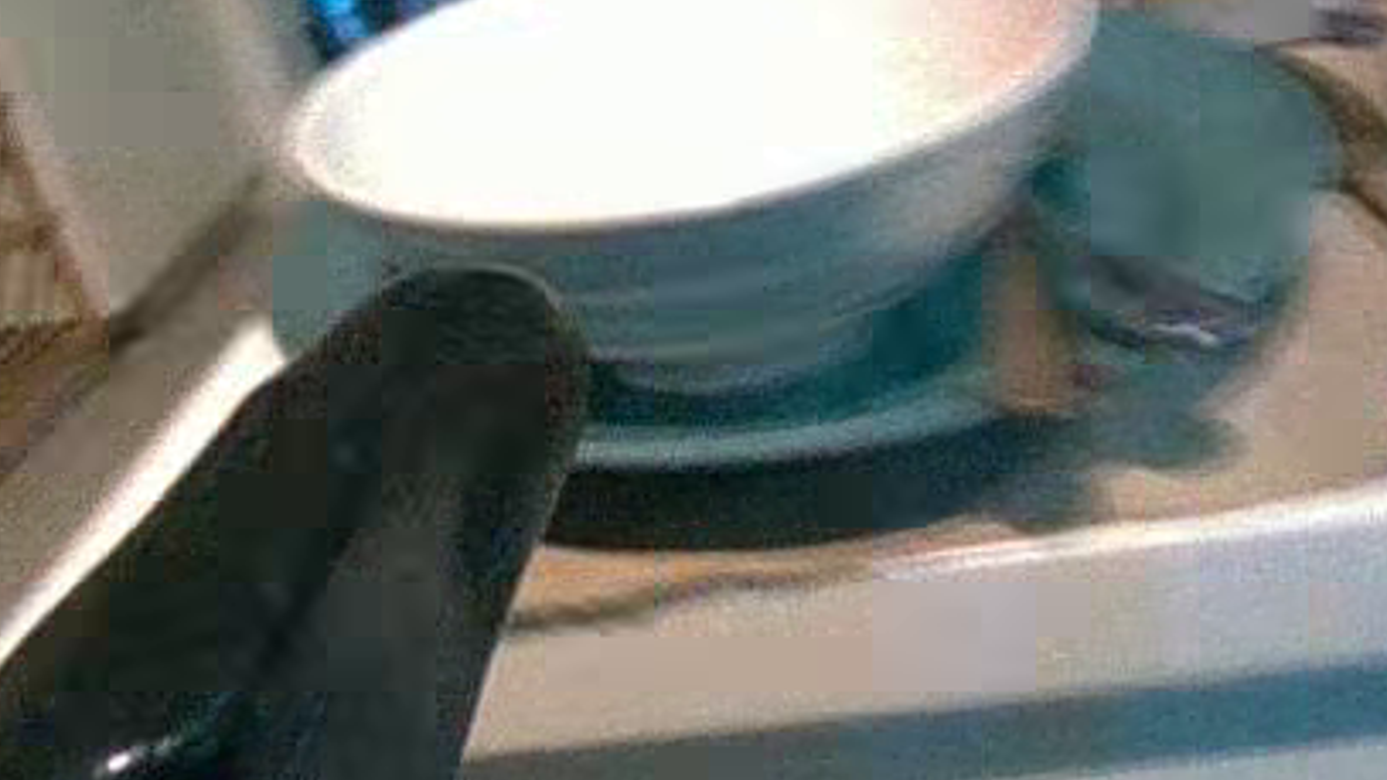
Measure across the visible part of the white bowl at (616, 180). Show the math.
Physical size ≈ 11.8 cm
Edge pixels: (374, 221), (1056, 107)
Apparent size = √((1056 − 374)² + (221 − 107)²) = 691 px
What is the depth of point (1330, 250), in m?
0.312
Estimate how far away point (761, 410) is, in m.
0.253
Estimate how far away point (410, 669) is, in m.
0.073
